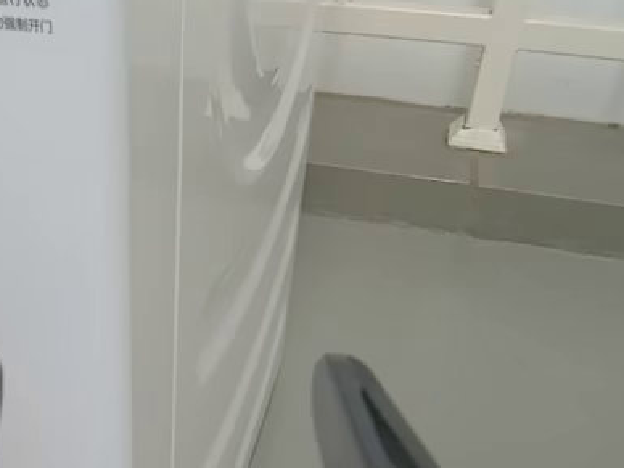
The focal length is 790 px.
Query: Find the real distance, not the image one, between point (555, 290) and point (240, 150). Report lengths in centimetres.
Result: About 70.6 cm, straight-line.
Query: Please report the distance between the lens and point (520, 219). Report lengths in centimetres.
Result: Estimated at 108.7 cm.
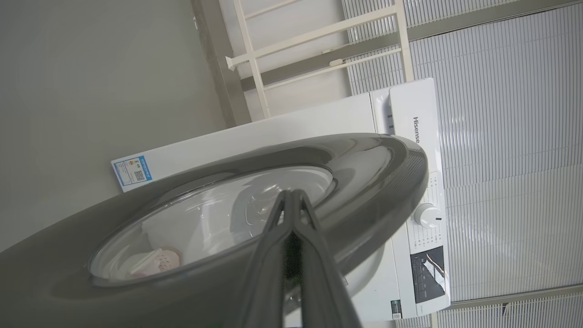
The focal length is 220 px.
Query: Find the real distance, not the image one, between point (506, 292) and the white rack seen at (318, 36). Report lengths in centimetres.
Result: About 250.2 cm, straight-line.
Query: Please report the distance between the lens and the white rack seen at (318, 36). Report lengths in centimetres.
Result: Estimated at 109.8 cm.
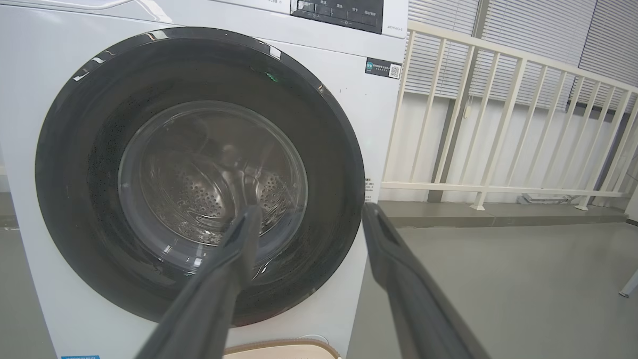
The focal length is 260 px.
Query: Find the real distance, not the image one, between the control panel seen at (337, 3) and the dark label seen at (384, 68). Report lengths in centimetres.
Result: About 12.5 cm, straight-line.
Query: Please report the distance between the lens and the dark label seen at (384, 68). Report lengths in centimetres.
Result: Estimated at 44.7 cm.
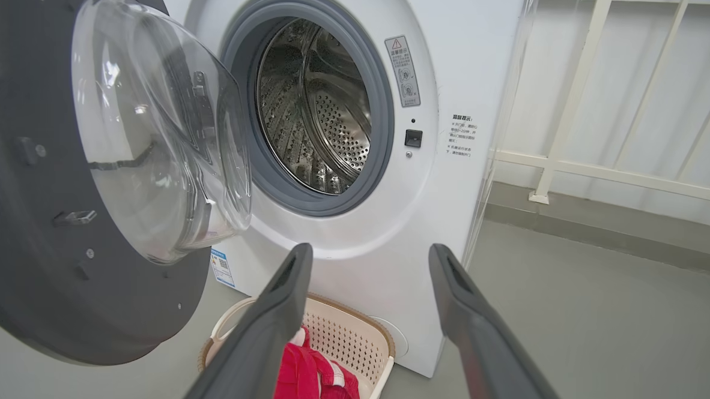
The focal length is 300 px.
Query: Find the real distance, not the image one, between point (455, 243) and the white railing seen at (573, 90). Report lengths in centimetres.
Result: About 98.7 cm, straight-line.
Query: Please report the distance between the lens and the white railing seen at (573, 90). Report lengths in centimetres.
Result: Estimated at 103.3 cm.
